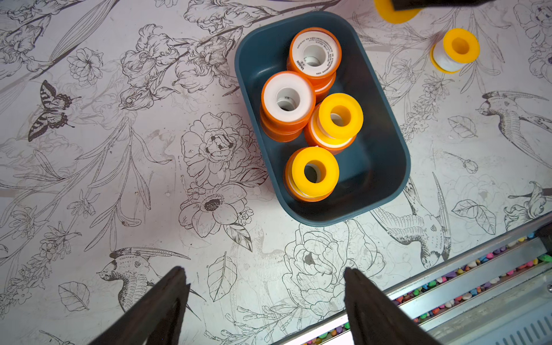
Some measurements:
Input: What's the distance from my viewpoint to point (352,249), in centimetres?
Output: Close to 27.3 cm.
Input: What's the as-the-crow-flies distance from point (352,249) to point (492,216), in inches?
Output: I get 8.4 in.
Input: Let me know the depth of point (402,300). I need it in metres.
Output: Maybe 0.264 m.
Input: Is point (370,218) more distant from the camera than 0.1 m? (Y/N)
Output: Y
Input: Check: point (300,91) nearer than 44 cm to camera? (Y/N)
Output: Y
